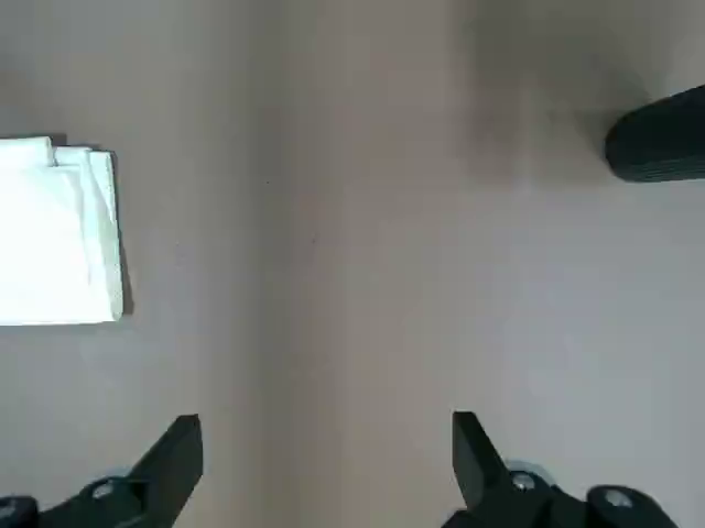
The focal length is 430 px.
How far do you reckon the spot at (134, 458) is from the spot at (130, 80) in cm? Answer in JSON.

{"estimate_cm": 54.4}

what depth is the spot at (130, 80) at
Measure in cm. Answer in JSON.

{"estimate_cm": 56.4}

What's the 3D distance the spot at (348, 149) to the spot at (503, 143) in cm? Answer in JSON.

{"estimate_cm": 20.7}

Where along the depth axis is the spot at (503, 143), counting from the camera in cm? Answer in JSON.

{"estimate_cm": 56.6}

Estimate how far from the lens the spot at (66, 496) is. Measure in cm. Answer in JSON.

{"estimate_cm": 64.9}

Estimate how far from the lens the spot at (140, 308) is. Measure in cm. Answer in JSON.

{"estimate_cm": 60.6}

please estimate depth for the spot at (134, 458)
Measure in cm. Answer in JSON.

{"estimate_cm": 63.8}

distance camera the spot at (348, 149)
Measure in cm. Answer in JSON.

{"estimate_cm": 57.0}

